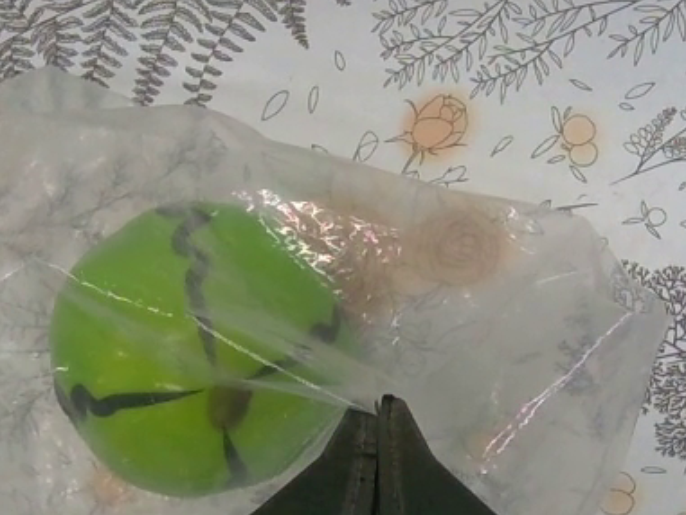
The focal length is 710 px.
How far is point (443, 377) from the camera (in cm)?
23.4
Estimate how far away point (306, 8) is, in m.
0.233
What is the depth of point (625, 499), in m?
0.231
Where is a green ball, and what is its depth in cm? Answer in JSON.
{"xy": [195, 326], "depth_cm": 17.8}
